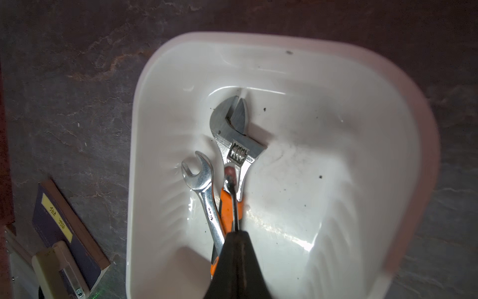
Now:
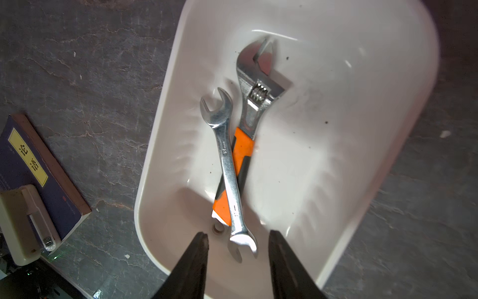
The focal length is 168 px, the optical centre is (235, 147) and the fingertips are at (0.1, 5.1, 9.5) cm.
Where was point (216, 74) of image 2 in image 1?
[194, 133]
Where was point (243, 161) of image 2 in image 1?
[232, 226]
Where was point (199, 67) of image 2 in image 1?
[170, 135]
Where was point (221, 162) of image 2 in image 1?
[210, 227]
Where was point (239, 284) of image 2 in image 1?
out of view
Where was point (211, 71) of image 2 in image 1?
[186, 133]
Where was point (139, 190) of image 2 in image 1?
[127, 267]
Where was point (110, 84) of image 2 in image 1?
[109, 149]
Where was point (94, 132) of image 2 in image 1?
[102, 193]
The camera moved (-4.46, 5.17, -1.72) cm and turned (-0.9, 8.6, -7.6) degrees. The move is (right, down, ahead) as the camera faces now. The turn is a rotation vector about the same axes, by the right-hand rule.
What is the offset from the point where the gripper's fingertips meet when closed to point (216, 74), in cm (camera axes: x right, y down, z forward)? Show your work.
Same point in image 1: (194, 133)
Lens distortion: small
Without the rotation = (194, 133) rotated by (0.9, -8.6, 7.6) degrees = (169, 122)
Parallax in y = 122 - 74 = 48 px
Pixels from centre = 122 - 147 = -25 px
Depth = (focal length * move down - pixels from centre * move ahead) / parallax = (168 * 5.17 - (-25) * (-1.72)) / 48 = (868.56 - 43) / 48 = 825.56 / 48 = 17.2 cm
Right of the camera: about -1.9 cm
Down from the camera: about -7.0 cm
Offset = (right, down, depth) - fingertips = (-1.9, -7.0, 17.2) - (0.1, 5.1, 9.5) = (-2.0, -12.1, 7.7) cm
Would closing now pinch that exact spot? no
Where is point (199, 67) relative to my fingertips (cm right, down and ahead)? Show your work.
Same point in image 1: (170, 135)
Lens distortion: small, but non-square pixels can throw off triangulation
Estimated depth: about 15.8 cm
Right of the camera: about -3.4 cm
Down from the camera: about -7.0 cm
Offset = (right, down, depth) - fingertips = (-3.4, -7.0, 15.8) - (0.1, 5.1, 9.5) = (-3.5, -12.1, 6.3) cm
Would closing now pinch that exact spot? no
